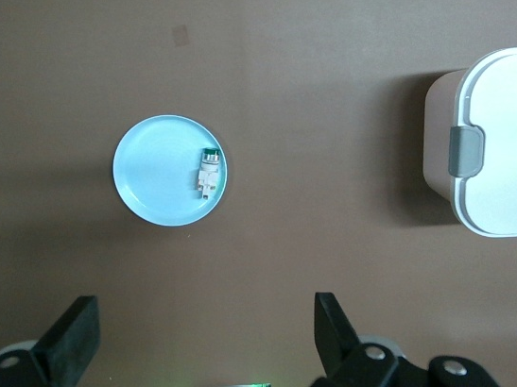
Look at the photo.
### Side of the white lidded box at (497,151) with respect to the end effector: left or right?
Right.

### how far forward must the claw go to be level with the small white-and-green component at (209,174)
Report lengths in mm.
415 mm.

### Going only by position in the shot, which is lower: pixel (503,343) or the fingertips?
Pixel (503,343).

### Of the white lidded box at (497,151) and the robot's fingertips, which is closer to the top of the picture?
The white lidded box at (497,151).

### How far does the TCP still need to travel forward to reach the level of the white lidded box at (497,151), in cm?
28.6 cm.

